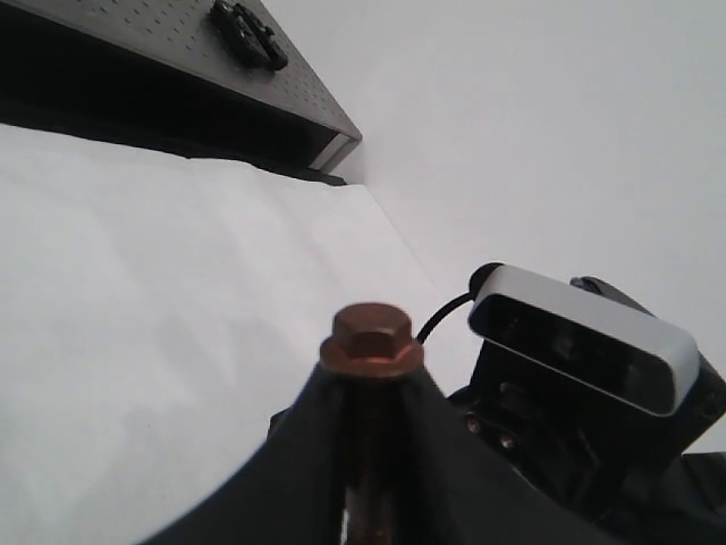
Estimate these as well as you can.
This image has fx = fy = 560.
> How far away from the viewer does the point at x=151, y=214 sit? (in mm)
440 mm.
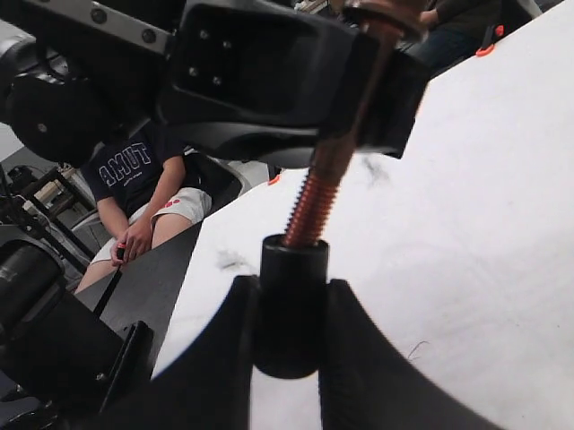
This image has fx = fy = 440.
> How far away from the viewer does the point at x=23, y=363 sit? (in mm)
412 mm.
